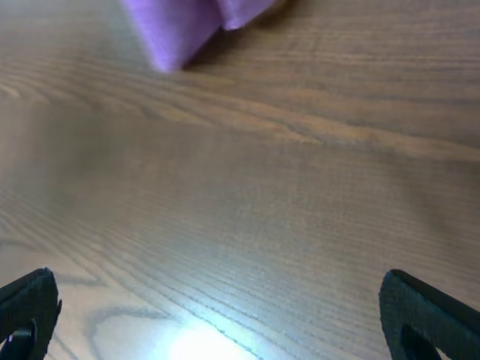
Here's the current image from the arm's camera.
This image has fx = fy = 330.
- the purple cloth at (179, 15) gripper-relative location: Left 4 centimeters, up 8 centimeters, forward 28 centimeters
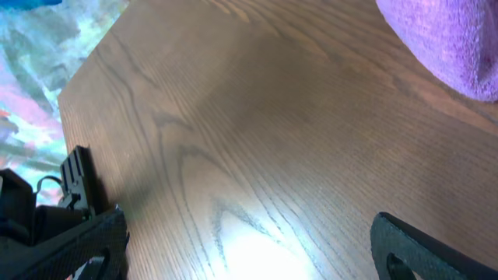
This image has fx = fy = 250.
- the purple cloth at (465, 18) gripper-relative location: Right 13 centimeters, up 7 centimeters, forward 9 centimeters
